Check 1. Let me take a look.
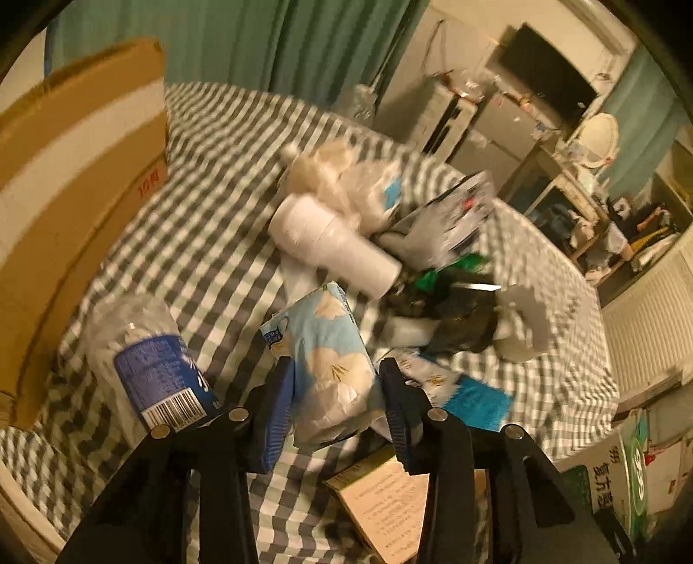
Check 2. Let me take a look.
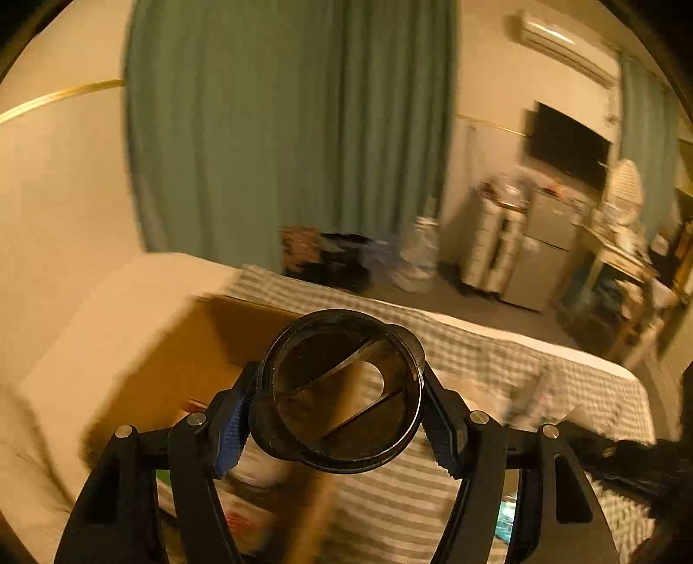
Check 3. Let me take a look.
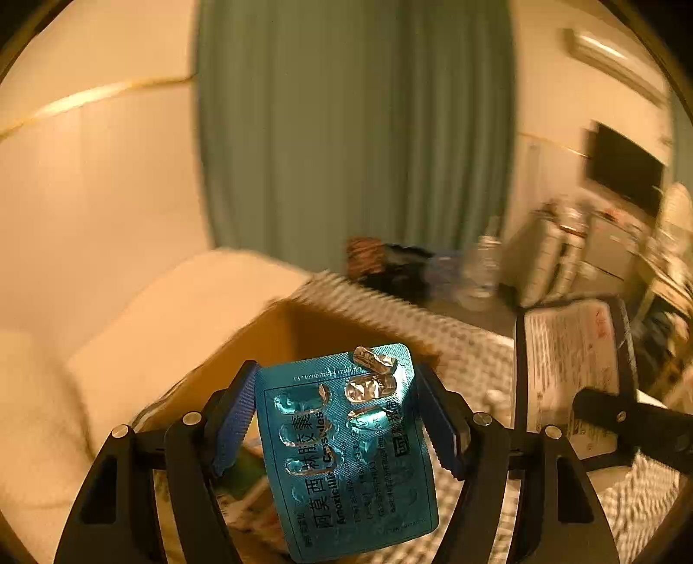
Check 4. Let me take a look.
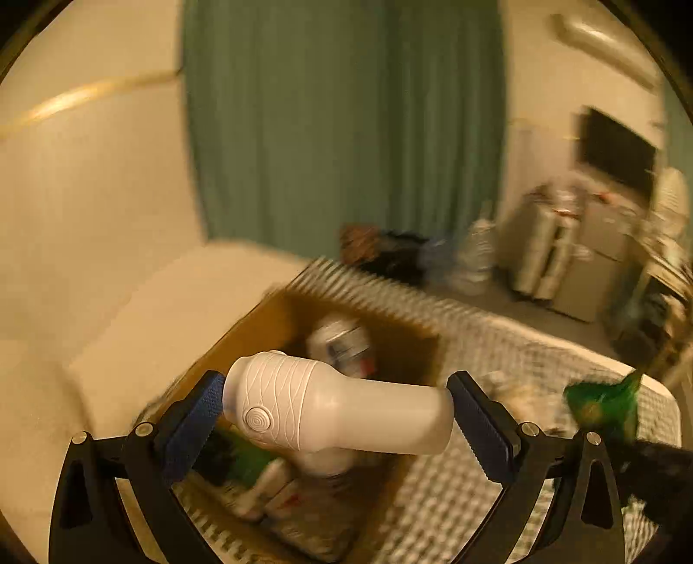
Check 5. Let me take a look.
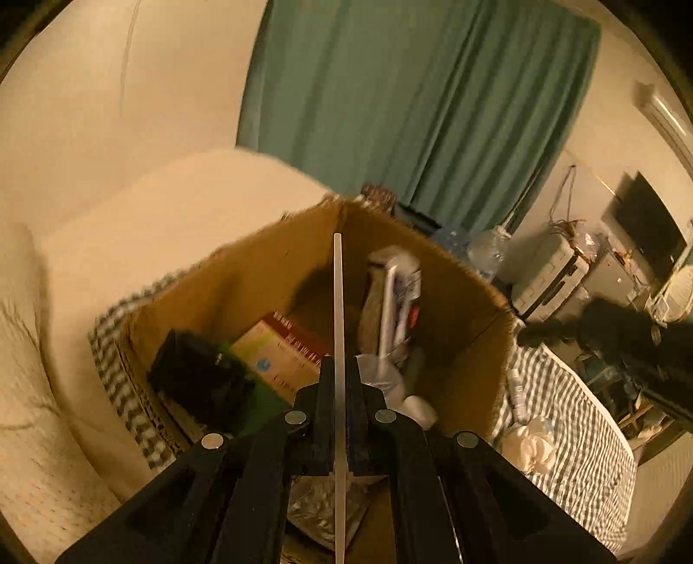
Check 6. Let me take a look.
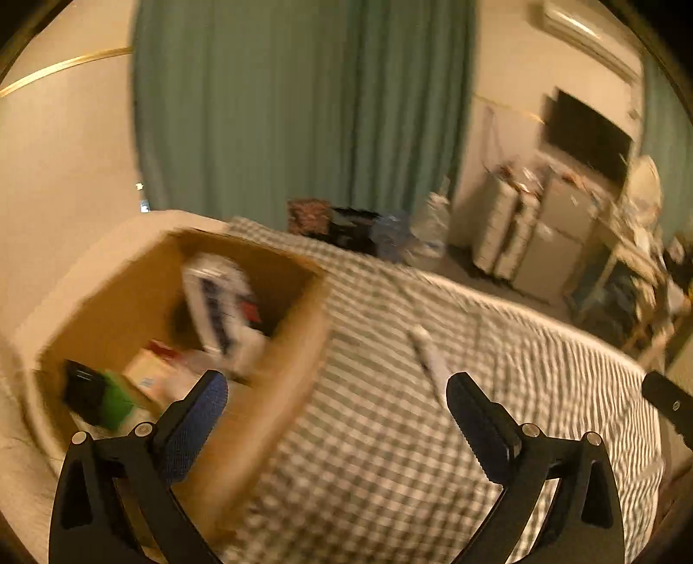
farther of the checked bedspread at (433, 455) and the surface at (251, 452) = checked bedspread at (433, 455)
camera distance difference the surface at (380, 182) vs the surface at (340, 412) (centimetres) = 168.1
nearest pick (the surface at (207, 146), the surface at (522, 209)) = surface at (207, 146)
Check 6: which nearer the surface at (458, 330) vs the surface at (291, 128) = surface at (458, 330)
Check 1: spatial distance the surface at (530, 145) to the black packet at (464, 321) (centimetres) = 168.7
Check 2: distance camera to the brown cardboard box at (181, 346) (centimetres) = 30.1
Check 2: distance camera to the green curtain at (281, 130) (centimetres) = 130.6
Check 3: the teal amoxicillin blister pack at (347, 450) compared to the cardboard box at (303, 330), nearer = teal amoxicillin blister pack
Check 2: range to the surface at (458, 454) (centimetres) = 6.1
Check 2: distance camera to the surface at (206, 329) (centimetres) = 34.3
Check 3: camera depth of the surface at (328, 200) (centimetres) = 133.3
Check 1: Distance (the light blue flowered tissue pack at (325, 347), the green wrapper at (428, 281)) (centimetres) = 11.8
